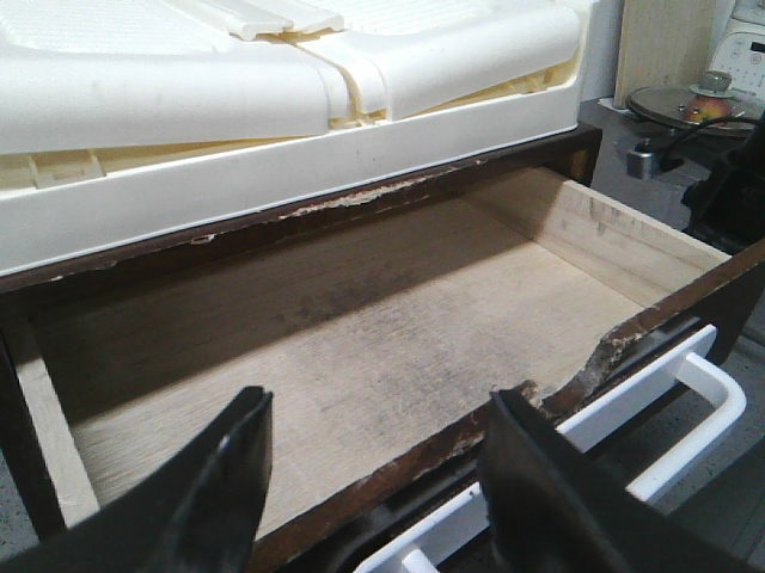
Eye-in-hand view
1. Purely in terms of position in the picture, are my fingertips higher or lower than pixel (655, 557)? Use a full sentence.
In the picture, the fingertips appear higher than pixel (655, 557).
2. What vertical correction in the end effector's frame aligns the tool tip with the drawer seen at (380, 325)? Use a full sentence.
The TCP, moving up or down in the end effector's frame to center on the drawer seen at (380, 325), needs to go 7.9 centimetres down.
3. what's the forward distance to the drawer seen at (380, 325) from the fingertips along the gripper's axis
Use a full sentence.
The approach-axis offset between the TCP and the drawer seen at (380, 325) is 20.4 centimetres.
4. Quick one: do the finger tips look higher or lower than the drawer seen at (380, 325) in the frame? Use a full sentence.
In the frame, the finger tips appear lower than the drawer seen at (380, 325).
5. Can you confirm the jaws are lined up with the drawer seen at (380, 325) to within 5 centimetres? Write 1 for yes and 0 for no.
0
